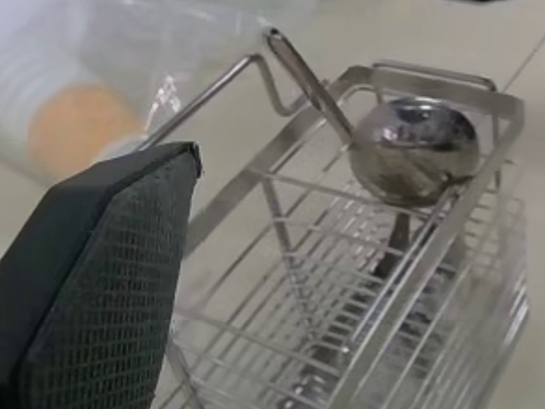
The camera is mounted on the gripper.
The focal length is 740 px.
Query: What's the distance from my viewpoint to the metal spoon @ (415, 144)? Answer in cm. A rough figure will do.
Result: 24 centimeters
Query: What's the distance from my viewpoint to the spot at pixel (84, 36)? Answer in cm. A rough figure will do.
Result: 55 centimeters
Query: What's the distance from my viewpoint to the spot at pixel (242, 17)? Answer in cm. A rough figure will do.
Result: 58 centimeters
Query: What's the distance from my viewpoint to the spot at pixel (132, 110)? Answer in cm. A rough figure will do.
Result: 51 centimeters
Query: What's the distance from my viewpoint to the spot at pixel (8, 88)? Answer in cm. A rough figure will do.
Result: 53 centimeters
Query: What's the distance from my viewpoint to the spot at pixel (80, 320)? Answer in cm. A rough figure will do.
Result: 7 centimeters
